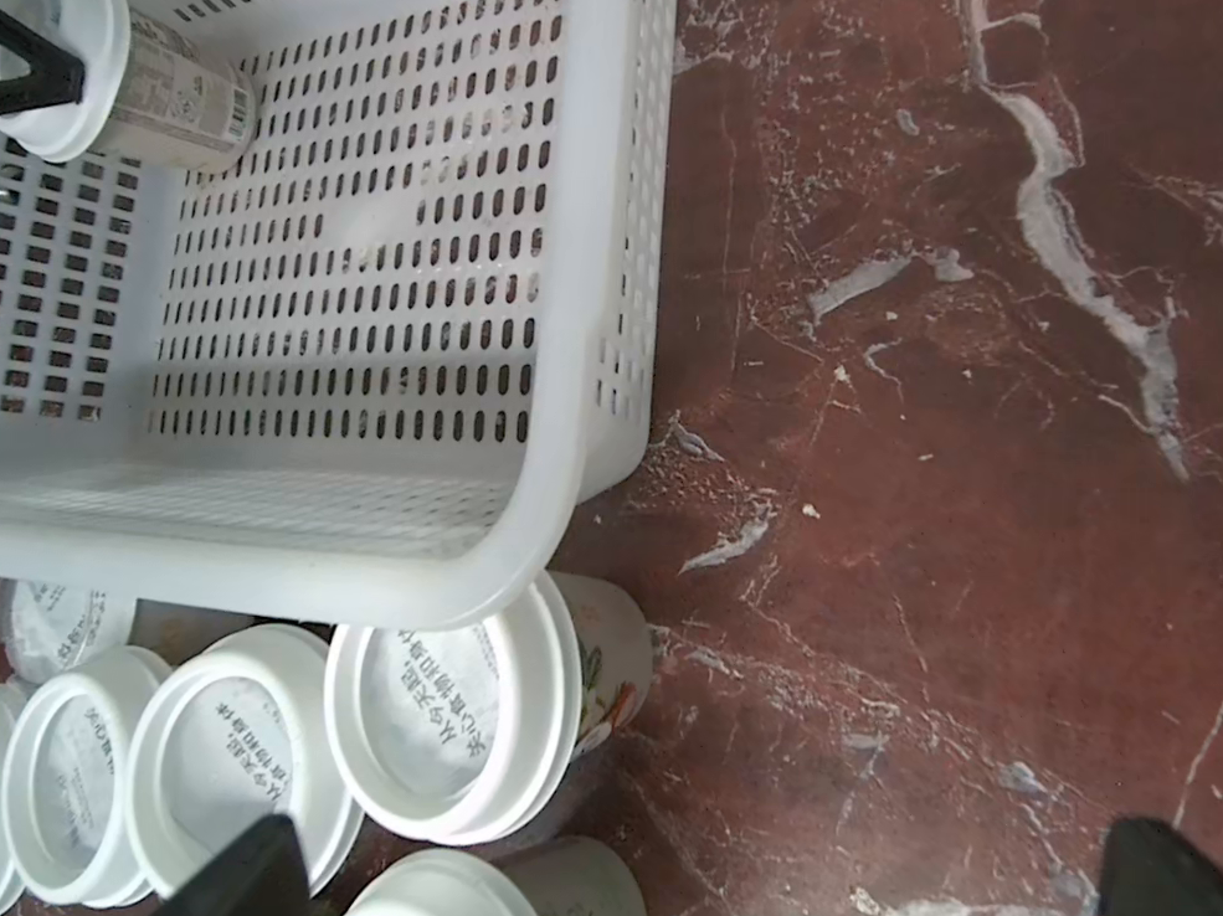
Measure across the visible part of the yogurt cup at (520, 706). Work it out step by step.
Actual span ≈ 8.9 cm
Edge pixels: (334, 755), (651, 672)
Apparent span = √((651 − 334)² + (755 − 672)²) = 328 px
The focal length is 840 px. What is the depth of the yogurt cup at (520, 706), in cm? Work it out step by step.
Depth = focal length × actual span / apparent span = 840 × 8.9 / 328 = 22.8 cm
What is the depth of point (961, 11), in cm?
26.0
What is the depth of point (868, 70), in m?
0.270
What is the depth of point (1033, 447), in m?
0.231
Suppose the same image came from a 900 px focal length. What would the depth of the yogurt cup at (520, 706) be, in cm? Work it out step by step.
Depth = focal length × actual span / apparent span = 900 × 8.9 / 328 = 24.4 cm
